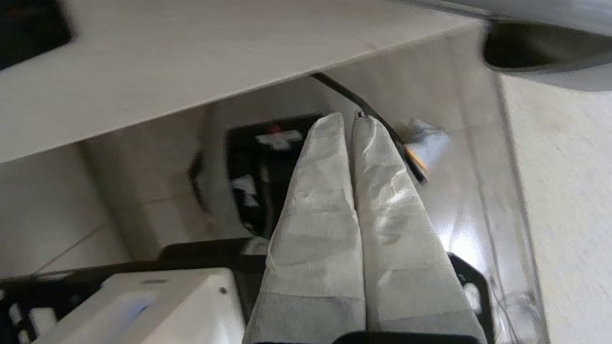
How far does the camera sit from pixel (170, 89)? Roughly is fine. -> Close to 0.42 meters.
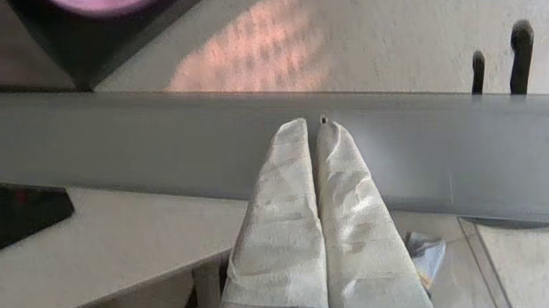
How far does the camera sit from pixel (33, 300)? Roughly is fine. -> Close to 0.52 meters.
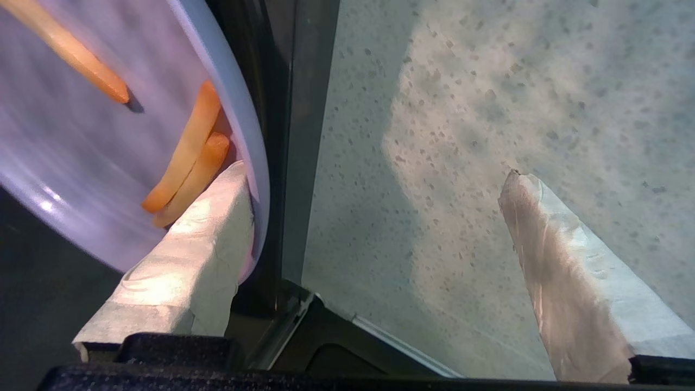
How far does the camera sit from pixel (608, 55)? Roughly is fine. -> Close to 0.12 meters.
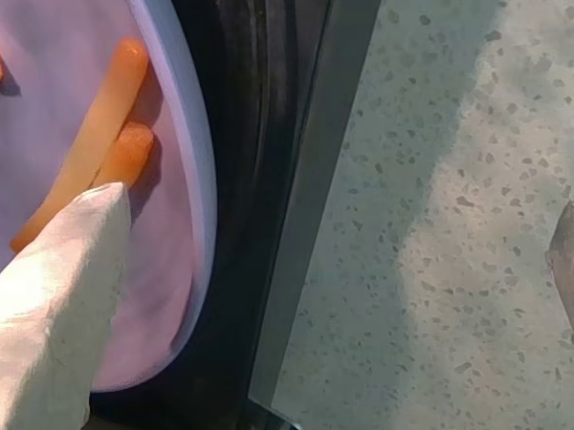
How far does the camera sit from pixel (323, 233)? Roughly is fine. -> Close to 0.21 meters.
